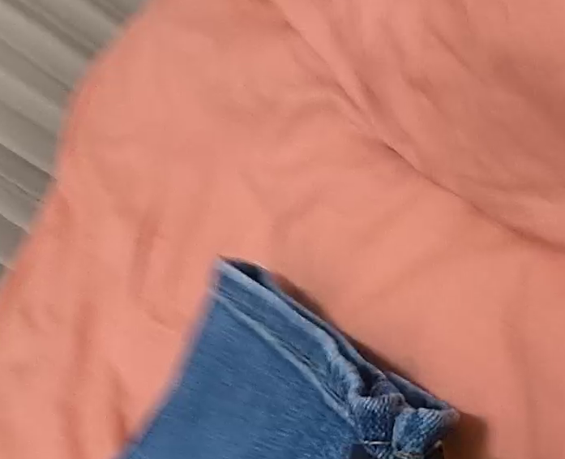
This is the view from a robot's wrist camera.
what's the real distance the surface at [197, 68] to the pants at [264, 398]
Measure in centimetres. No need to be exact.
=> 36 cm
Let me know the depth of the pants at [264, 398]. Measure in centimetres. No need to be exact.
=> The pants at [264, 398] sits about 20 cm away.
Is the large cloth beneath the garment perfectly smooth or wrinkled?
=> The large cloth is wrinkled.
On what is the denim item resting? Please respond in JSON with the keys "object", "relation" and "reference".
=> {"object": "denim item", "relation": "on", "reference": "fabric"}
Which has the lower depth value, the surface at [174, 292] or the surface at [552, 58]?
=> the surface at [552, 58]
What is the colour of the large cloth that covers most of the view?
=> The large cloth is a salmon-orange colour.
